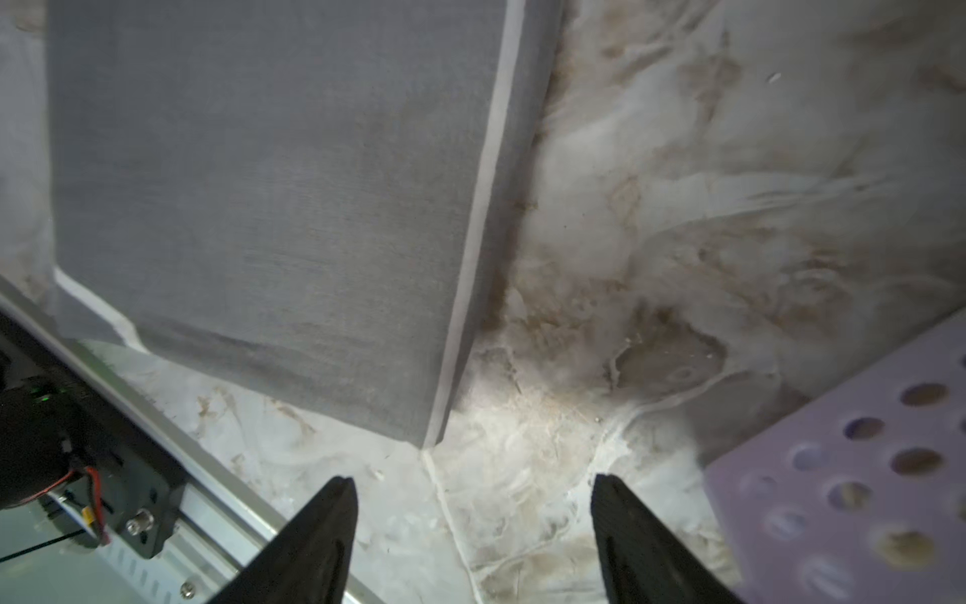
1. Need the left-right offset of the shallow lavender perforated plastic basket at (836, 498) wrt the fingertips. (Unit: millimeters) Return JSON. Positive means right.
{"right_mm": 92}
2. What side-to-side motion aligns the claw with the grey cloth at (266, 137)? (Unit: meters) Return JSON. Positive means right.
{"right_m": -0.073}
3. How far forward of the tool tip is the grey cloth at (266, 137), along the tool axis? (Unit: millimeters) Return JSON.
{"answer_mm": 63}
